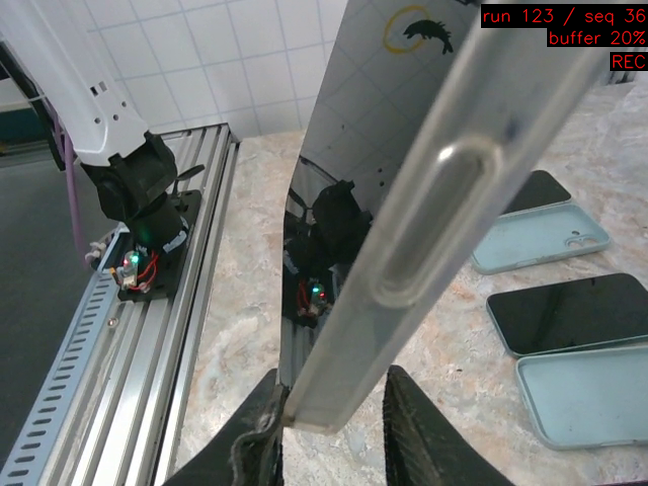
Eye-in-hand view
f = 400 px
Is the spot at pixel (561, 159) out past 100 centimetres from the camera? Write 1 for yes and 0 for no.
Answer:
0
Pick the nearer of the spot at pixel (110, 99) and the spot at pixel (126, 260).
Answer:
The spot at pixel (110, 99)
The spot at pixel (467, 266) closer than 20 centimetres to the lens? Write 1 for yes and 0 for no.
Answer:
0
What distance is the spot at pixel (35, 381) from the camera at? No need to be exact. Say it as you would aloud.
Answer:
Forty-one centimetres
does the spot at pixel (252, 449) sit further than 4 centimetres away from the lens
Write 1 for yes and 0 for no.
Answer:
1
